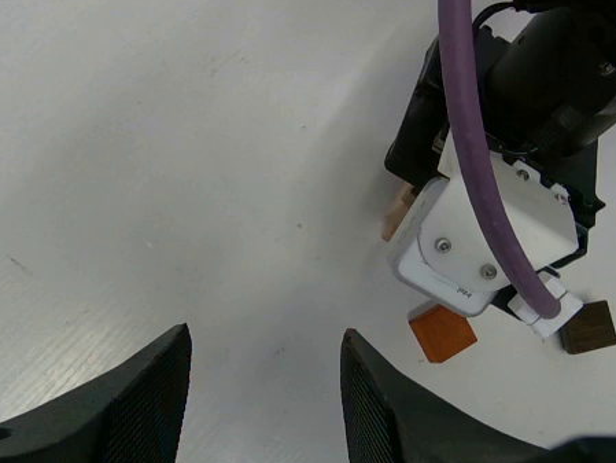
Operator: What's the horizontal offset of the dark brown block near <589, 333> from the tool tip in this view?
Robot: 20.0 centimeters right
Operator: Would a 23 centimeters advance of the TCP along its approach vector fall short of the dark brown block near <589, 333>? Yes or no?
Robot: no
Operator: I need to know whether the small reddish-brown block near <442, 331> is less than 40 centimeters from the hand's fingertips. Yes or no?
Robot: yes
